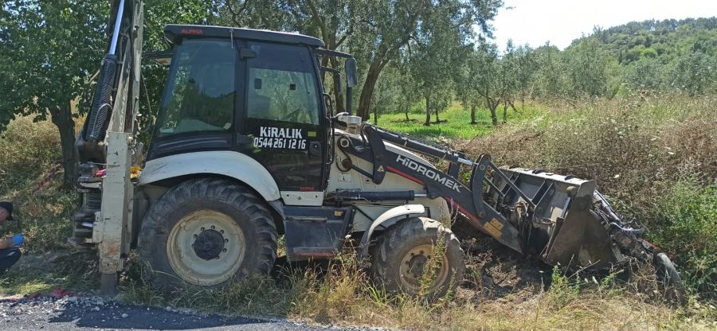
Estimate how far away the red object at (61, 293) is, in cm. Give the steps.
Edge pixels: (50, 295), (72, 291)
Physical span ≈ 21.0 cm
Apparent span = √((72 - 50)² + (295 - 291)²) = 22 px
Focal length ≈ 500 px
Depth = focal length × physical span / apparent span = 500 × 21.0 / 22 = 477.3 cm
